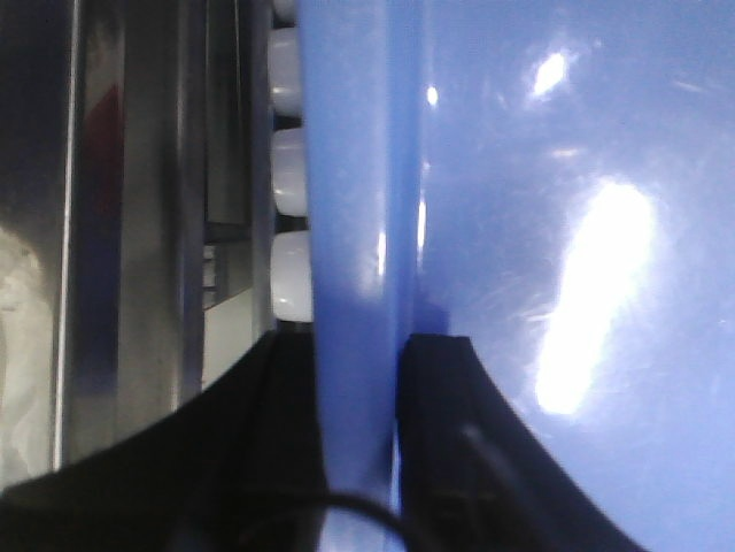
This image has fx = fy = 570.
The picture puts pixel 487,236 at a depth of 12.4 cm.
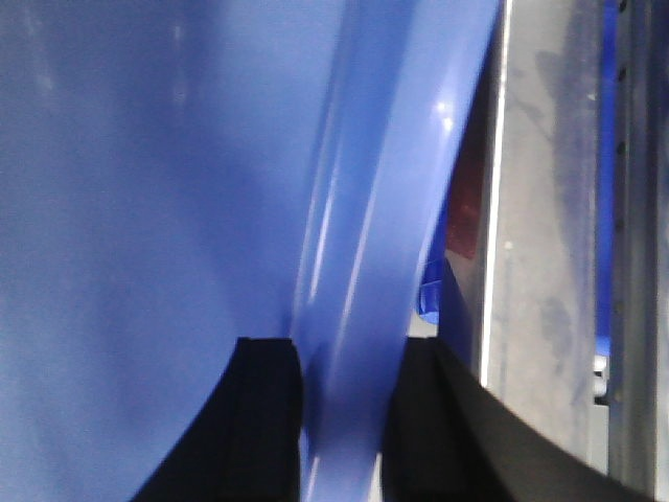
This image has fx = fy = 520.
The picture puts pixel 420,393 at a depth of 9.1 cm.
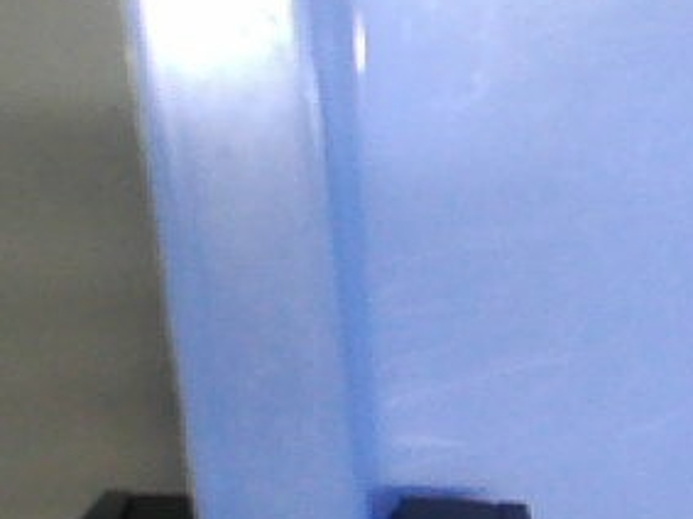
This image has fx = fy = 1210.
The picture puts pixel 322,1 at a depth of 14.1 cm.
